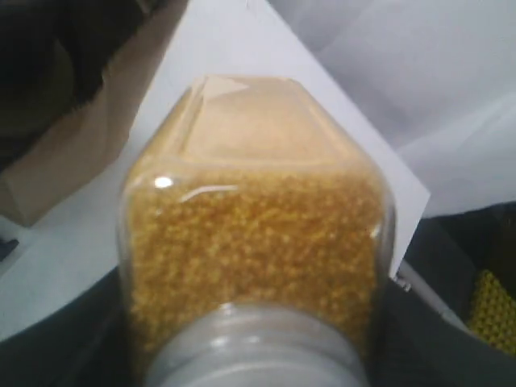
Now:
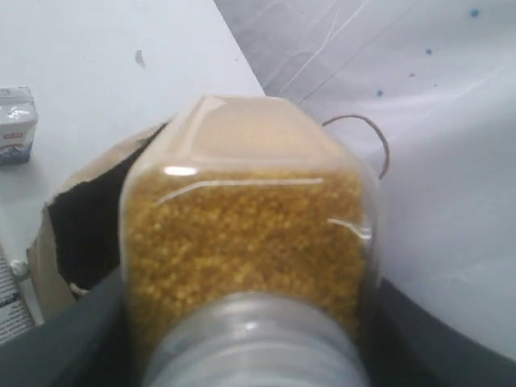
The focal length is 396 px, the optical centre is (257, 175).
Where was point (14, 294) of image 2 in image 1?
out of view
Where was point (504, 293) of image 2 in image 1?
[407, 36]
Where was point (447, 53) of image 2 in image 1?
out of view
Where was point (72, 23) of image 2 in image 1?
out of view
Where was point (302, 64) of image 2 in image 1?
out of view
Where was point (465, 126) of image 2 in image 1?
out of view
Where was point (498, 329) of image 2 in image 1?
[409, 77]
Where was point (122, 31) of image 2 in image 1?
out of view
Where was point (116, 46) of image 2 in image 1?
out of view
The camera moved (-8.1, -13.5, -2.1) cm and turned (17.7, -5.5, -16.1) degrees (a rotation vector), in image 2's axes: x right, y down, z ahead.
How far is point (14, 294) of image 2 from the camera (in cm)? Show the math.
In image 1: out of view, so can't triangulate
Depth ≈ 41.9 cm
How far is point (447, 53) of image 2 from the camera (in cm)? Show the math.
In image 1: out of view, so can't triangulate
Depth ≈ 59.6 cm
